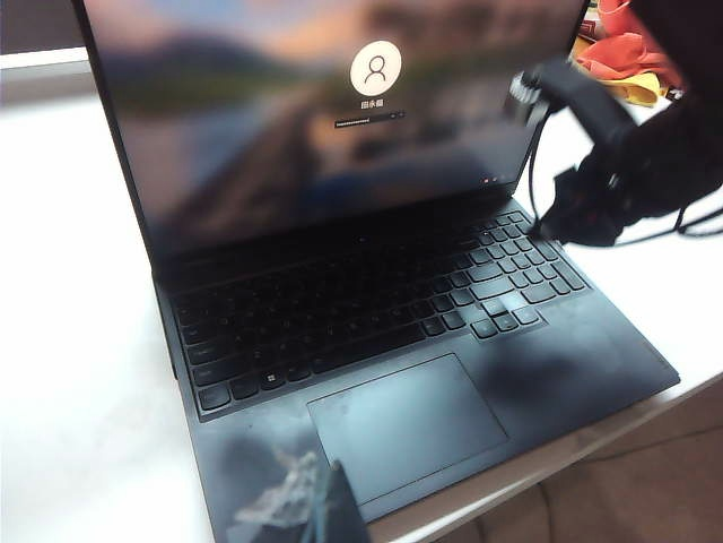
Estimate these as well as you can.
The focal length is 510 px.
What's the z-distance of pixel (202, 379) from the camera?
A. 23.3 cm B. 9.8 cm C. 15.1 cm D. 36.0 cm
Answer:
D
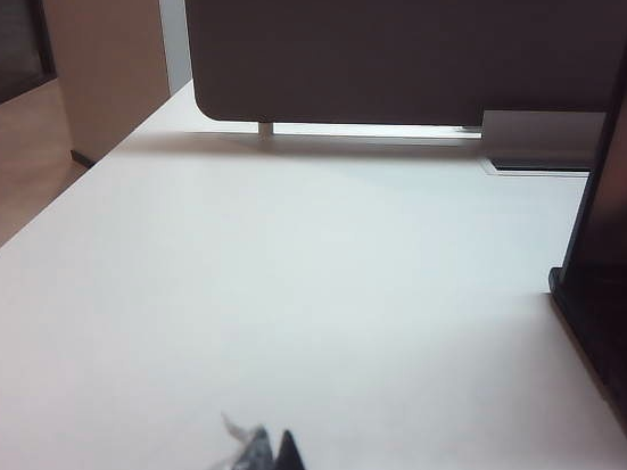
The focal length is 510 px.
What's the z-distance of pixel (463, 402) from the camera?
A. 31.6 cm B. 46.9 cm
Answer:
A
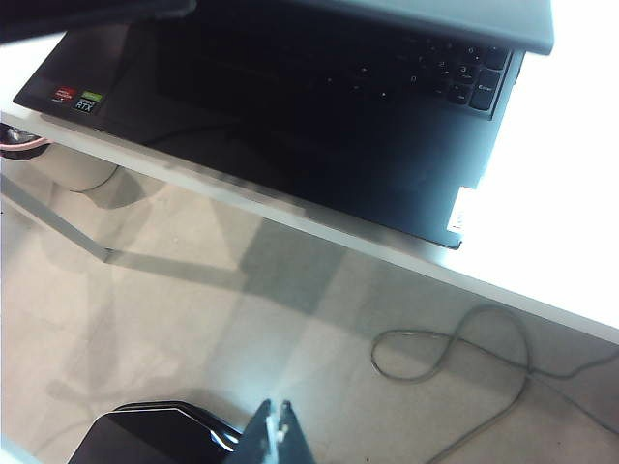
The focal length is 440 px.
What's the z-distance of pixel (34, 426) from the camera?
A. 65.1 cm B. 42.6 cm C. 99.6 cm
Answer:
C
